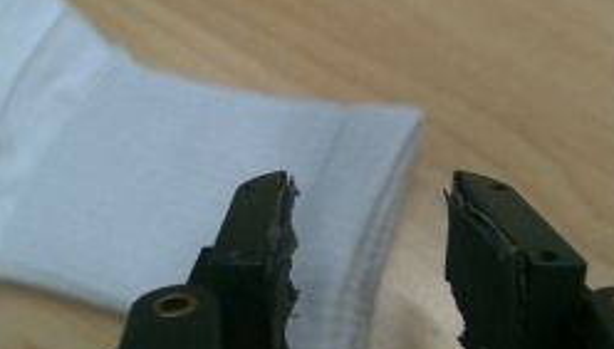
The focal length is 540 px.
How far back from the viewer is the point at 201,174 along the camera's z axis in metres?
0.159

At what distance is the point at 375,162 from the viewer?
0.475 ft

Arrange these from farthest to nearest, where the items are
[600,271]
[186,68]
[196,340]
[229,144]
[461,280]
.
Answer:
[186,68], [229,144], [600,271], [461,280], [196,340]

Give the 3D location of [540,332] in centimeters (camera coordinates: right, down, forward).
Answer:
(3.2, 2.2, 7.3)

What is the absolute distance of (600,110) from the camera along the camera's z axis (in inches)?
6.42

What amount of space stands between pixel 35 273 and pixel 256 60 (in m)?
0.094

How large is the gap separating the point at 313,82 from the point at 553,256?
0.382ft

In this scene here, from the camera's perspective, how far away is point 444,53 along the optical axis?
17.8cm

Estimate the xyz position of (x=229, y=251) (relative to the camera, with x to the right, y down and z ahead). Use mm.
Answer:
(-11, 11, 76)

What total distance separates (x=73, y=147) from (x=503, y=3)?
0.152m

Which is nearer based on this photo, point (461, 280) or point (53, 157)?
point (461, 280)

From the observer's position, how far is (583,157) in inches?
6.15

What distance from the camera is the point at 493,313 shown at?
0.266 ft

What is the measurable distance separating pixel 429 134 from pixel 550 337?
98 millimetres

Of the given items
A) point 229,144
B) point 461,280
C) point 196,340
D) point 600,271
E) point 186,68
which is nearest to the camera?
point 196,340

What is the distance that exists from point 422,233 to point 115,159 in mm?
94

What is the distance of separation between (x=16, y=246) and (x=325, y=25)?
0.394 feet

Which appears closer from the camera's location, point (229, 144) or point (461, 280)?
point (461, 280)

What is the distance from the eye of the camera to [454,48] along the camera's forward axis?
0.179 m

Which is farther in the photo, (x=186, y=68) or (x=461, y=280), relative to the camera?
(x=186, y=68)

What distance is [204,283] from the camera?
7.4 centimetres

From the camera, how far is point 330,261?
0.445 ft

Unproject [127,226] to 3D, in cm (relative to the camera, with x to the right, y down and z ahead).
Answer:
(-5.1, 1.5, 15.6)
